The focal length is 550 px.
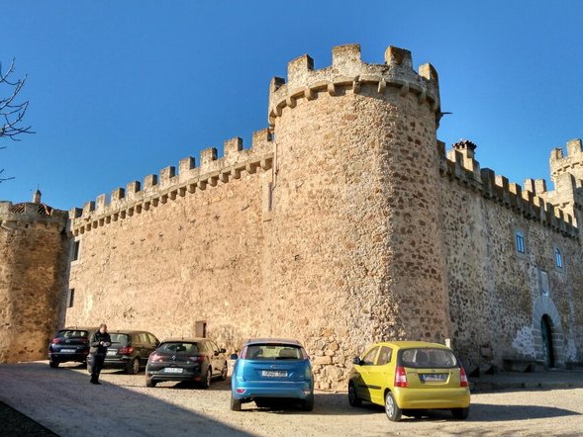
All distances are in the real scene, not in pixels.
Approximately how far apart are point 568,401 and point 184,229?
559 inches

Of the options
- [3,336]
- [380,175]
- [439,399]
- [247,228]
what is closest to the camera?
[439,399]

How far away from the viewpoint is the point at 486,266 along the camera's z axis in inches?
779

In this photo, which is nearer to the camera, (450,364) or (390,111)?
(450,364)

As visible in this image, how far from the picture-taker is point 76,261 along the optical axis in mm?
27210

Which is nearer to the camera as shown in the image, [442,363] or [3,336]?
[442,363]

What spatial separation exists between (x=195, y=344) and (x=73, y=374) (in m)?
4.79

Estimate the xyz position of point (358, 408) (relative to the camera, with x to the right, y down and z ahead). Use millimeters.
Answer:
(1322, 3734, 10790)

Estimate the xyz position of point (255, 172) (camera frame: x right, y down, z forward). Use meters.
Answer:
(-1.22, -1.58, 18.85)

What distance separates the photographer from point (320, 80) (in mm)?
14676

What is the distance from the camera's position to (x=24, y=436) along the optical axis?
22.6 feet

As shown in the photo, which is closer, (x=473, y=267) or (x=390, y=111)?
(x=390, y=111)

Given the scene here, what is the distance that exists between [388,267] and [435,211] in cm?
251

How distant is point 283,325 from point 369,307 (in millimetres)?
2381

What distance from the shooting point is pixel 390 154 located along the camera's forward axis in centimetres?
1410

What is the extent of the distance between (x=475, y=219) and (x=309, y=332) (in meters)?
9.43

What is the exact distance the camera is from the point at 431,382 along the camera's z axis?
30.1 ft

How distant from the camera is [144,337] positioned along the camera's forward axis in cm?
1726

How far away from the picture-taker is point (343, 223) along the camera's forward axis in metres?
13.7

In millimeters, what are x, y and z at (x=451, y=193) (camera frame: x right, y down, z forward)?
(5543, -874, 18862)

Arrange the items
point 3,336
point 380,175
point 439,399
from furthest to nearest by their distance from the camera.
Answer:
point 3,336 → point 380,175 → point 439,399

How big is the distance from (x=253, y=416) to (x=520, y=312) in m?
15.1

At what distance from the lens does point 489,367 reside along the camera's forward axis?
59.5 ft
